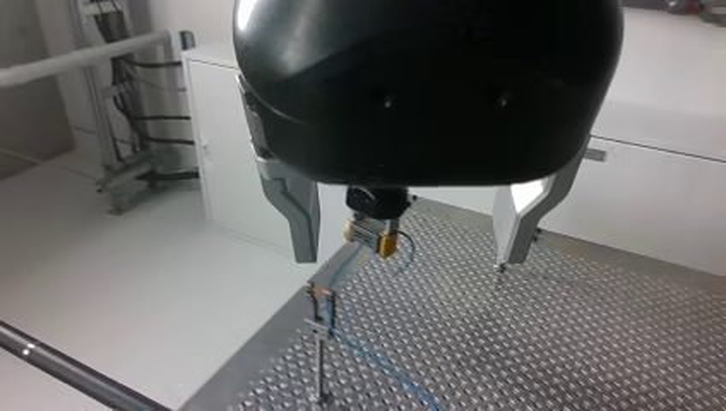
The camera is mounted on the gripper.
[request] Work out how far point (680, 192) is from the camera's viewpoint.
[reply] 123.1 cm.
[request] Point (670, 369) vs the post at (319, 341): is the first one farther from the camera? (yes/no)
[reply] Yes.
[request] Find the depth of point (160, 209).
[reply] 223.9 cm.
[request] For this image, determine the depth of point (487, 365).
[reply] 66.3 cm.
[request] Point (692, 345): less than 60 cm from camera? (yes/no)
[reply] No.
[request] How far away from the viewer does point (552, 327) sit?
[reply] 72.7 cm.
